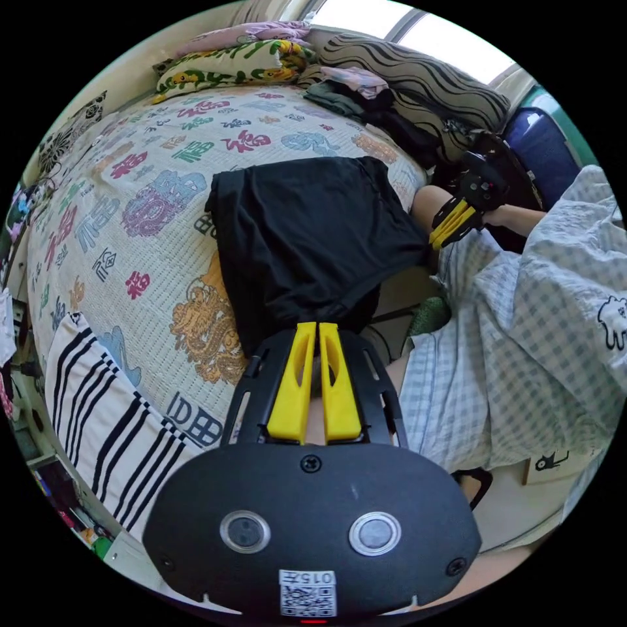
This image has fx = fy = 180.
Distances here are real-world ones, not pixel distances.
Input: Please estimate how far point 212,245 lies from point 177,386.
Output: approximately 21.8 cm
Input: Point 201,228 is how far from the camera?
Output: approximately 24.7 cm
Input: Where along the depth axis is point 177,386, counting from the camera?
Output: approximately 19.8 cm
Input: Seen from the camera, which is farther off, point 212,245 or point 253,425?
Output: point 212,245
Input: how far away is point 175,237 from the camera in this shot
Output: approximately 23.3 cm
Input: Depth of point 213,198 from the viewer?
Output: approximately 22.4 cm
